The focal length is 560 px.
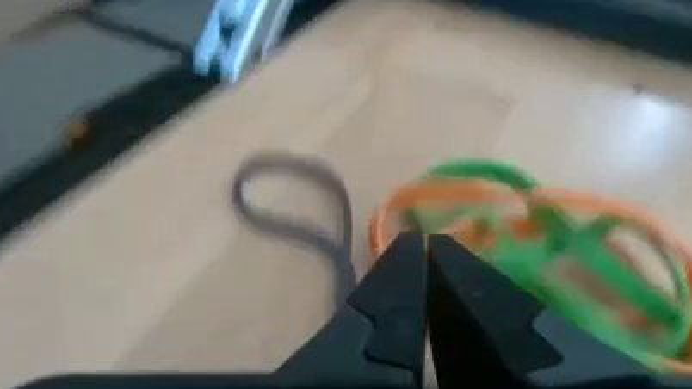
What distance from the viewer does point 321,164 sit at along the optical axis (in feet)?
0.54

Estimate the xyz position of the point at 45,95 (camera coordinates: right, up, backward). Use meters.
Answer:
(-0.867, 0.288, -1.638)

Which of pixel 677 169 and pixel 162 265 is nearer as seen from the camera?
pixel 162 265

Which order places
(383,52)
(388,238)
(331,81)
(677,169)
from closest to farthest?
1. (388,238)
2. (677,169)
3. (331,81)
4. (383,52)

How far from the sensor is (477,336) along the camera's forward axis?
0.07m

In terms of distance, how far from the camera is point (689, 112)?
8.00 inches

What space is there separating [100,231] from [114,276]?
0.052ft

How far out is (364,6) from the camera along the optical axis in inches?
10.08

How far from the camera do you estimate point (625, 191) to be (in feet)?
0.54

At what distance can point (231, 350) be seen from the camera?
11.8 cm

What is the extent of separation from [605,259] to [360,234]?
0.06 m

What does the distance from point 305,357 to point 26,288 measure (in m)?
0.09

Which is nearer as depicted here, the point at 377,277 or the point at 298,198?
the point at 377,277

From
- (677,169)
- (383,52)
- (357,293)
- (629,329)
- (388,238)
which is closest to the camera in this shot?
(357,293)

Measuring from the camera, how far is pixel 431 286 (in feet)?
0.29

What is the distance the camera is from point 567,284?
5.10 inches

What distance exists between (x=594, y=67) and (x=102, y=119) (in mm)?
188

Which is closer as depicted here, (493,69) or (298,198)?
(298,198)

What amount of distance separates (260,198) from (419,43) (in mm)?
114

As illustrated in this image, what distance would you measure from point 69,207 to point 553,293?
12.0 cm

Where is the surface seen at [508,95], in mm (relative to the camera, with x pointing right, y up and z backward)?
(60, 37, -203)

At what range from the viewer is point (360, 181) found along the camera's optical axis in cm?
16.0

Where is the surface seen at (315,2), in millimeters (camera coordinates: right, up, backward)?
(-14, 89, -255)
